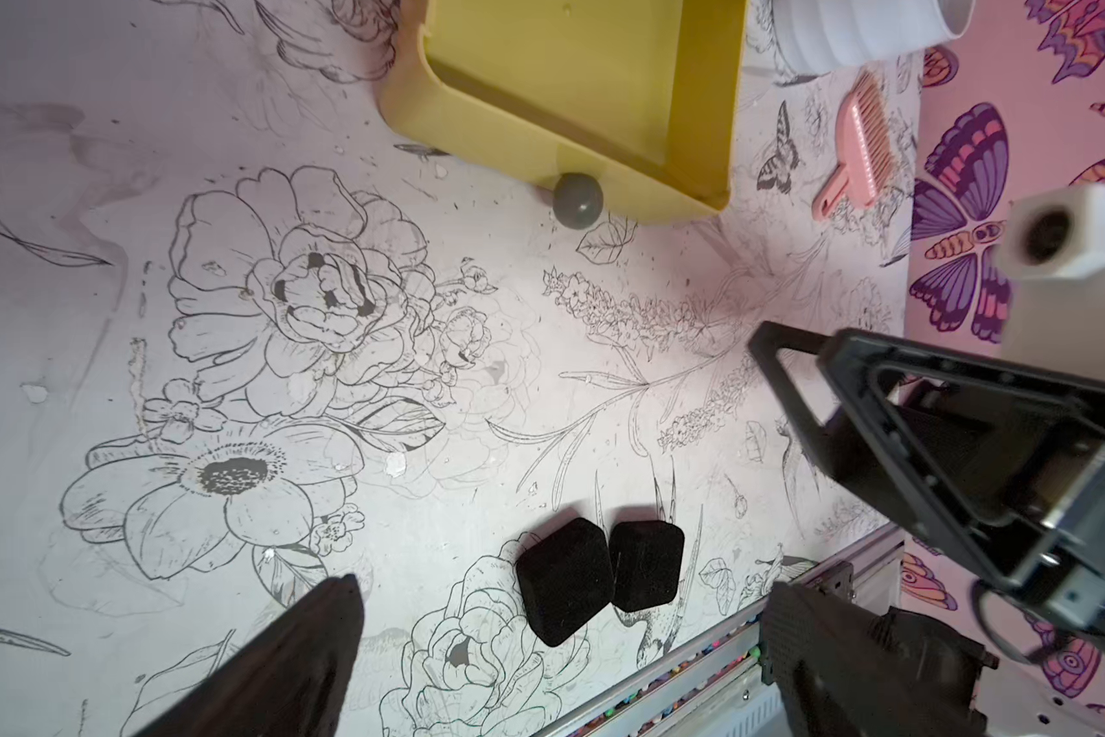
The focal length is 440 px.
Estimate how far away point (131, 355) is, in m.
0.166
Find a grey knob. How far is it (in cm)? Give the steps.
Pixel: (576, 194)
Opposite edges: (553, 200), (603, 200)
Size in the image = 603 - 553 = 50 px
Actual size ≈ 2.6 cm
Distance from the camera = focal length * actual size / size in the image = 440 * 2.6 / 50 = 22.9 cm
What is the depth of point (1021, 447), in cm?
13.3
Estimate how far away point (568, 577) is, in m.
0.263
